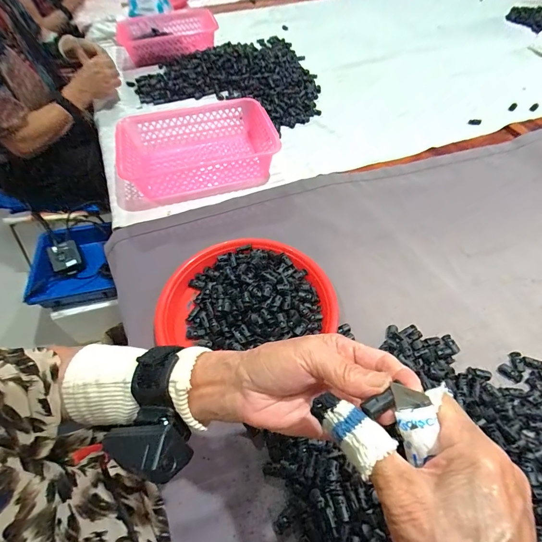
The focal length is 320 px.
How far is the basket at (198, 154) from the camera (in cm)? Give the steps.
Edge pixels: (115, 167), (280, 139)
Actual size ≈ 36.1 cm
Apparent size = √((280 − 115)² + (167 − 139)²) = 167 px
Depth = focal length × actual size / apparent size = 320 × 36.1 / 167 = 69.2 cm
